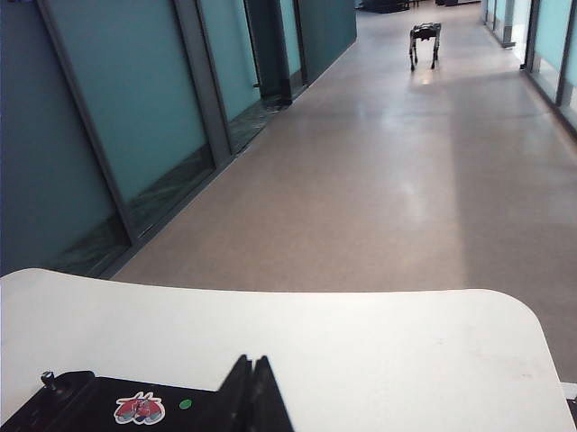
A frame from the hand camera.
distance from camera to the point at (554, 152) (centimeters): 220.2
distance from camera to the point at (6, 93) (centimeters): 140.6
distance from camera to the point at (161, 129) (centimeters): 216.4
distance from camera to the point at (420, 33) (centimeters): 427.1
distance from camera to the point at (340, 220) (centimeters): 194.3
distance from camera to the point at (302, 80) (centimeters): 400.3
